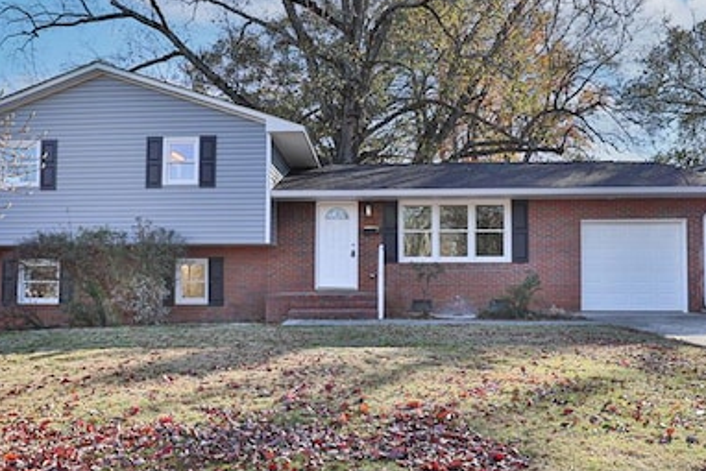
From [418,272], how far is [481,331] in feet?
13.0

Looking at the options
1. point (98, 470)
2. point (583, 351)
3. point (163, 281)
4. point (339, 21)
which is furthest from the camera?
point (339, 21)

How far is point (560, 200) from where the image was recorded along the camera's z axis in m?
14.0

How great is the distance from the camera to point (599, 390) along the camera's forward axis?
566 centimetres

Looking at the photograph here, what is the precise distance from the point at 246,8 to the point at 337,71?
13.1 ft

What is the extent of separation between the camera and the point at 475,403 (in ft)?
17.2

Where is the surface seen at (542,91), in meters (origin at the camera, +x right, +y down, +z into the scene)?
(6.18, -4.72, 21.02)

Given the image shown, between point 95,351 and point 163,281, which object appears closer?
point 95,351

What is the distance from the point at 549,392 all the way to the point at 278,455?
274 centimetres

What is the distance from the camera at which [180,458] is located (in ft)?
12.8

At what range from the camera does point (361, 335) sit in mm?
9752

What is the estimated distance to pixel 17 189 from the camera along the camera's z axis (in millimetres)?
13253

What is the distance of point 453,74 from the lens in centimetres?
1946

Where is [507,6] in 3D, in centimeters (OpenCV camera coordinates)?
(379, -567, 1585)

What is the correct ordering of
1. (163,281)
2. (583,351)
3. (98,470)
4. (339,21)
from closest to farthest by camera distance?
(98,470) → (583,351) → (163,281) → (339,21)

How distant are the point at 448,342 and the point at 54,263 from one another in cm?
951

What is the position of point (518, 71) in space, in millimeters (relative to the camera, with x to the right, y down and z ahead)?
(4872, -4867, 18962)

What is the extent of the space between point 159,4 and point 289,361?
58.4 ft

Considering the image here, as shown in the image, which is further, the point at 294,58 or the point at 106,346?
the point at 294,58

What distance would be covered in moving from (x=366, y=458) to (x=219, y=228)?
10157mm

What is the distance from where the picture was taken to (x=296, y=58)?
21539 mm

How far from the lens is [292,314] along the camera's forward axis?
13.3 m

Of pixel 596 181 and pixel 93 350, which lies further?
pixel 596 181
